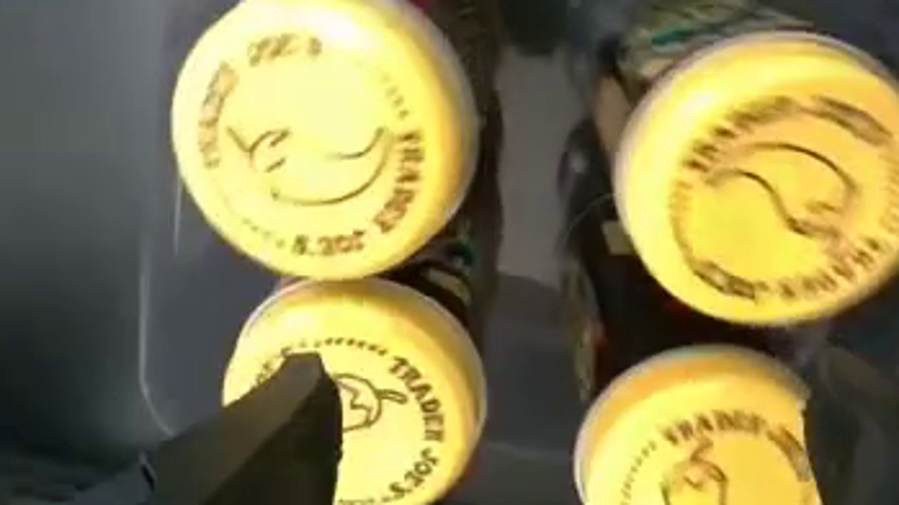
(1) I want the one farther from the camera, the round yellow lid seen at 323,104 or the yellow-lidded jar seen at 689,454.
a: the yellow-lidded jar b: the round yellow lid
Solution: a
(2) I'd like to know the width of the round yellow lid seen at 323,104.
a: 72 millimetres b: 108 millimetres c: 32 millimetres d: 48 millimetres
Solution: d
(3) How far apart, point to point, are the round yellow lid seen at 323,104 and the yellow-lidded jar seen at 689,454?
a: 42 millimetres b: 92 millimetres
Solution: b
